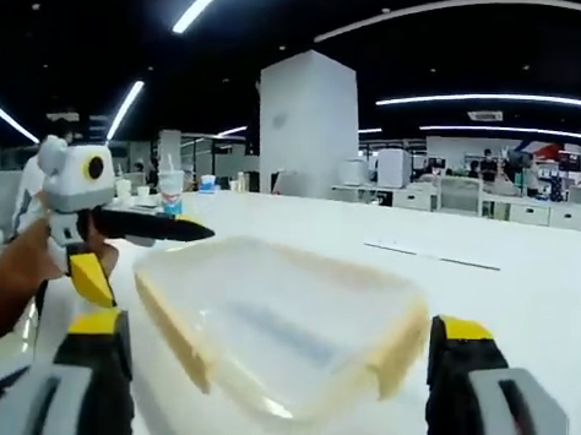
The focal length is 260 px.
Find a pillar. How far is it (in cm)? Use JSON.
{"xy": [308, 91], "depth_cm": 302.2}
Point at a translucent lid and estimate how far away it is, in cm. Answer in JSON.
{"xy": [294, 330], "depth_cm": 22.5}
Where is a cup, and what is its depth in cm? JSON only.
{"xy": [169, 178], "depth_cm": 81.5}
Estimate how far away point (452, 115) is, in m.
4.447
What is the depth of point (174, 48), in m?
2.892
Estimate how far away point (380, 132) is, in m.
5.203
